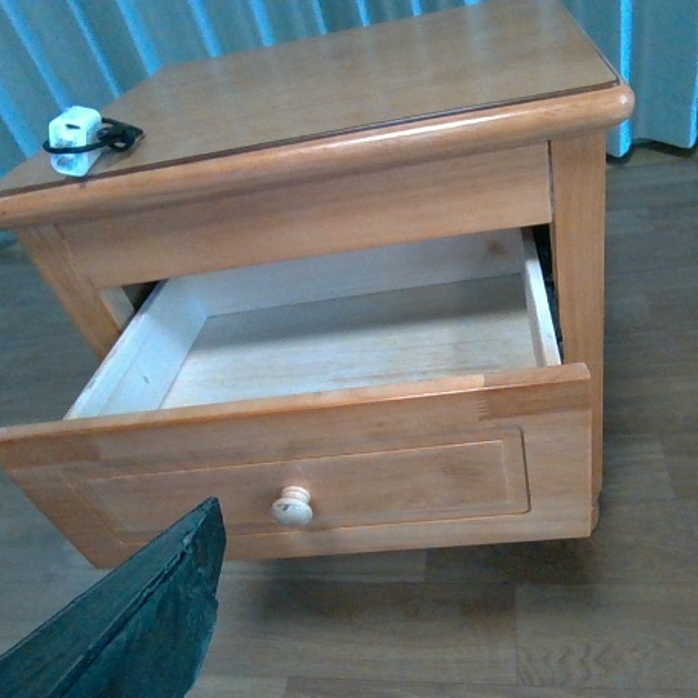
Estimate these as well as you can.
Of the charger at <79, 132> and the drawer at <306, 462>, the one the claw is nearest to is the drawer.
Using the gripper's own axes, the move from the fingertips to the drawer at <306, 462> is 74 mm to the left, 162 mm down and 220 mm forward.
